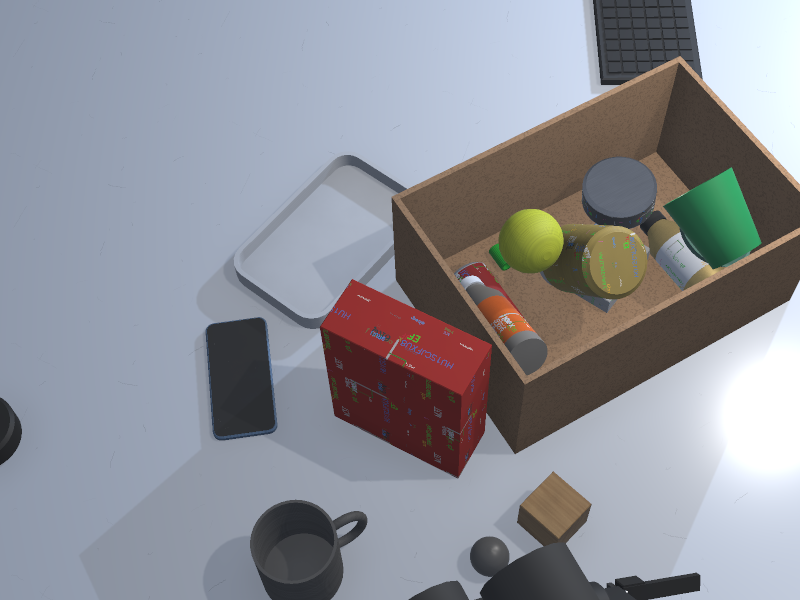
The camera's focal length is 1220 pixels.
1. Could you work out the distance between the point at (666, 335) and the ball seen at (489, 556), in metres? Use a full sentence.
From the point at (666, 335) to the ball seen at (489, 556) it is 0.30 m.
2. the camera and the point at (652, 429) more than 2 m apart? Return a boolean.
false
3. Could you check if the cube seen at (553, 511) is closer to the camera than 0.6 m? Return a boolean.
false
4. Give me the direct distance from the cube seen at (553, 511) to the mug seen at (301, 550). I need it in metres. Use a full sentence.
In the real scene, the cube seen at (553, 511) and the mug seen at (301, 550) are separated by 0.27 m, point to point.
